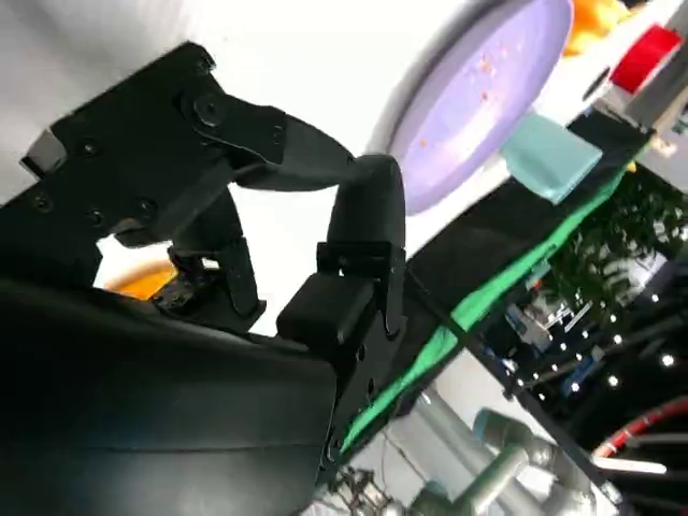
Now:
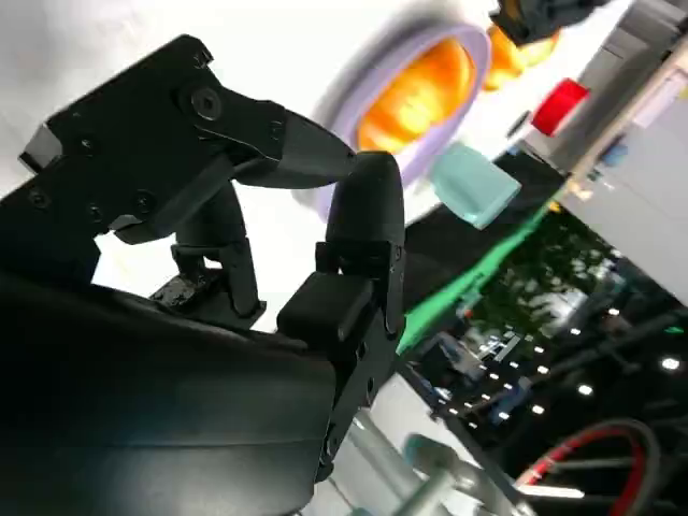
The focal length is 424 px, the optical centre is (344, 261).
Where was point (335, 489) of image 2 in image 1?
[406, 462]
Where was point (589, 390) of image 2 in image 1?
[671, 360]
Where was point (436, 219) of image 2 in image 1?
[505, 194]
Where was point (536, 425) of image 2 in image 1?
[611, 396]
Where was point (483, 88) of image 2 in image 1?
[563, 55]
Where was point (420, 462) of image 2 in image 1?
[491, 437]
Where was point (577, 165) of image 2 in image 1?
[660, 118]
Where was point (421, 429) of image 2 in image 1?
[491, 403]
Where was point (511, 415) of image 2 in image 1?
[582, 386]
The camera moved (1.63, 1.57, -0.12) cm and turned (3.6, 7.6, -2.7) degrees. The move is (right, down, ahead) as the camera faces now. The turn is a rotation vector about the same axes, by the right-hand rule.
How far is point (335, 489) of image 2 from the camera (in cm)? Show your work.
Same point in image 1: (406, 462)
Lens distortion: small
With the camera's turn undone = (406, 462) rotated by (-3.6, -7.6, 2.7) degrees = (340, 495)
Parallax in y = 495 - 489 = 6 px, too small to triangulate
Estimated depth ≈ 173.1 cm
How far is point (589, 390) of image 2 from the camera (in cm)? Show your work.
Same point in image 1: (671, 360)
Lens distortion: small
With the camera's turn undone = (671, 360) rotated by (-3.6, -7.6, 2.7) degrees = (589, 392)
Parallax in y = 392 - 390 = 2 px, too small to triangulate
Estimated depth ≈ 432.7 cm
